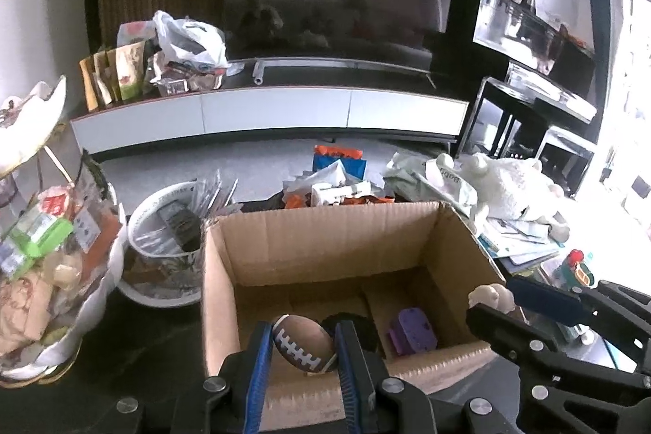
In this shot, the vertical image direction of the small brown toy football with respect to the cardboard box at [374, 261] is down.
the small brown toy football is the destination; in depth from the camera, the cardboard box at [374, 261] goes closer
